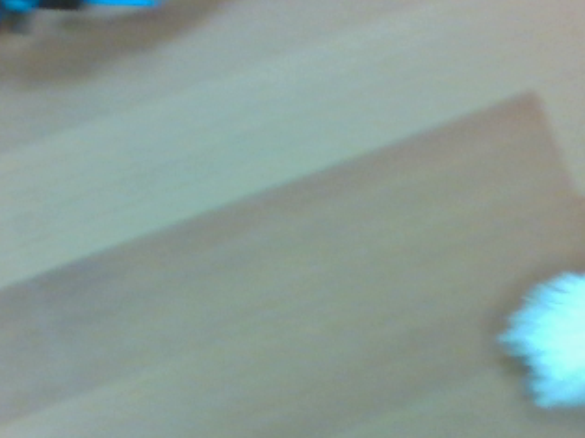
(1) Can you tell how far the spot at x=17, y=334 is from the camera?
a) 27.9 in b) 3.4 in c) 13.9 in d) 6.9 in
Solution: c)
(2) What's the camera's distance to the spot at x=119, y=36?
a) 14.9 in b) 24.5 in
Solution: a)
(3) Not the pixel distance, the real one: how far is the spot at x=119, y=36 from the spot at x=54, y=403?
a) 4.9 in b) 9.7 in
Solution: a)
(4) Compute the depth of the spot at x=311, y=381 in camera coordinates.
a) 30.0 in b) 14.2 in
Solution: b)
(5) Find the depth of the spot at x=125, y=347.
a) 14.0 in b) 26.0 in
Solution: a)
